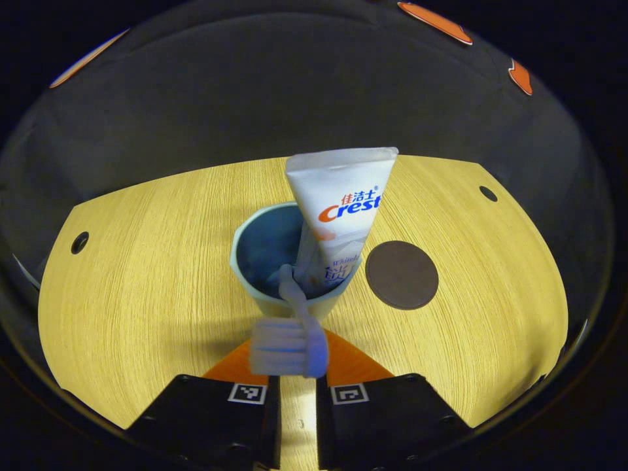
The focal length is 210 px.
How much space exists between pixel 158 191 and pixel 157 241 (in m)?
0.123

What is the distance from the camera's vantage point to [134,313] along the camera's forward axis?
18.1 cm

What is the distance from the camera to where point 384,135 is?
322mm

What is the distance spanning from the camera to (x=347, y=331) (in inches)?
8.08

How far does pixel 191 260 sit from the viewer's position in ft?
0.780

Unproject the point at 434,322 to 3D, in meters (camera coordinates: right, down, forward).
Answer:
(0.156, 0.121, 0.211)

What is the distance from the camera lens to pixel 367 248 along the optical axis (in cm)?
27.0

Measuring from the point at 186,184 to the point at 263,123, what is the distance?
0.182 m

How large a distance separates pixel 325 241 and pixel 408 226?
24.0 cm

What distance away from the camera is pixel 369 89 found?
0.231 meters

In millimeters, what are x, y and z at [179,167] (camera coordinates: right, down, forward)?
(-217, -131, 275)

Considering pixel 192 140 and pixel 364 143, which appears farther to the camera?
pixel 364 143

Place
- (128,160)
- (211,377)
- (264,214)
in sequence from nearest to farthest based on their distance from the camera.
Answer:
(211,377)
(264,214)
(128,160)

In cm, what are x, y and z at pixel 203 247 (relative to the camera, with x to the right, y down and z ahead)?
(-14.7, 1.8, 25.0)

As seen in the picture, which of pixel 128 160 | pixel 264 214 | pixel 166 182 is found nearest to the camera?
pixel 264 214

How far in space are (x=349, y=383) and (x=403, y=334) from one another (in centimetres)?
17.5

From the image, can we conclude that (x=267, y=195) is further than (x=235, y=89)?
Yes

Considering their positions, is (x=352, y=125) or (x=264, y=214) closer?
(x=264, y=214)

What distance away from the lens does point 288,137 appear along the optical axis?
28.8 centimetres

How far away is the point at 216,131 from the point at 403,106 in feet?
0.996

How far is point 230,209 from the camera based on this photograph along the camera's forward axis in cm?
28.9

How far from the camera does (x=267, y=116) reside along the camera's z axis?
0.242m

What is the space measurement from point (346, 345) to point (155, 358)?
233 mm
